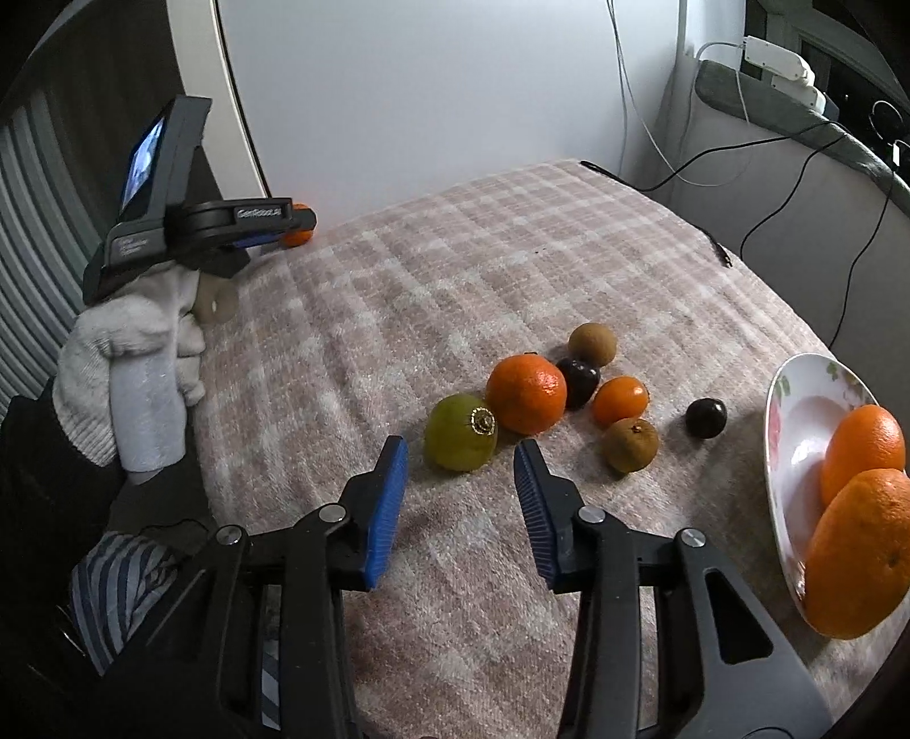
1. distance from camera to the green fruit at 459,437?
14.1 cm.
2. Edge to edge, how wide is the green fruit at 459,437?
3.0 cm.
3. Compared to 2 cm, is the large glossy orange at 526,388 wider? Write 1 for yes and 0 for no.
1
